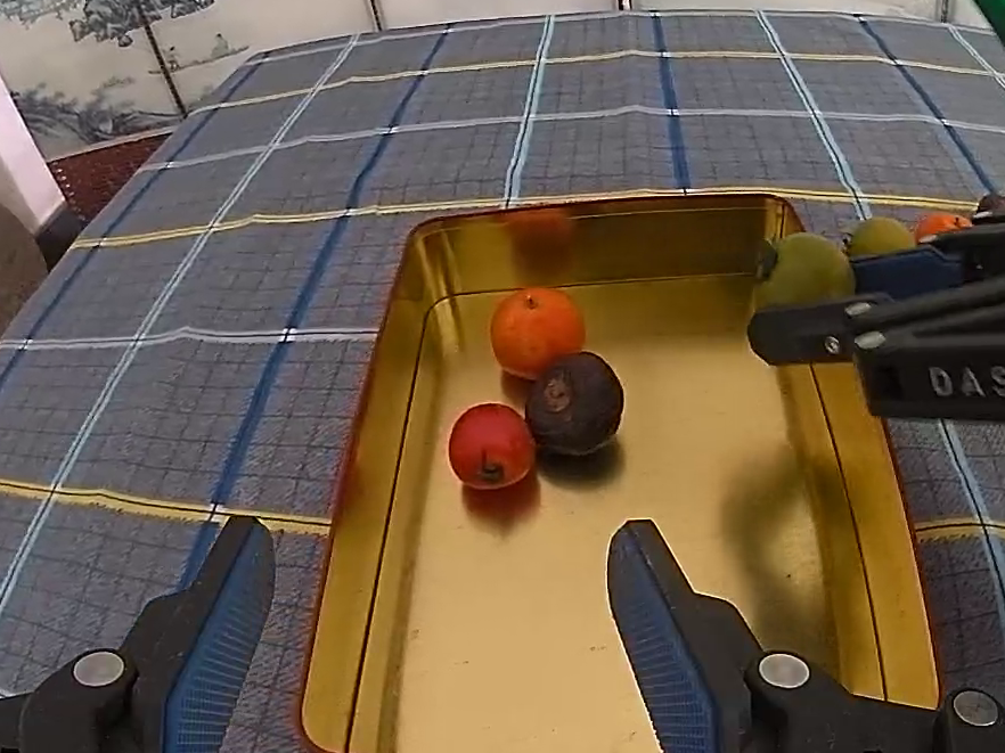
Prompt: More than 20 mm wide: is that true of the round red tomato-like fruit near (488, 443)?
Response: yes

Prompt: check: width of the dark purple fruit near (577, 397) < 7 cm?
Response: yes

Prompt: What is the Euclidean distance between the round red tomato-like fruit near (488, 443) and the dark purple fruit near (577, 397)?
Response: Somewhere around 3.8 cm.

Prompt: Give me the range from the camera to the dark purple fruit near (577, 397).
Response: It's about 25.6 cm away.

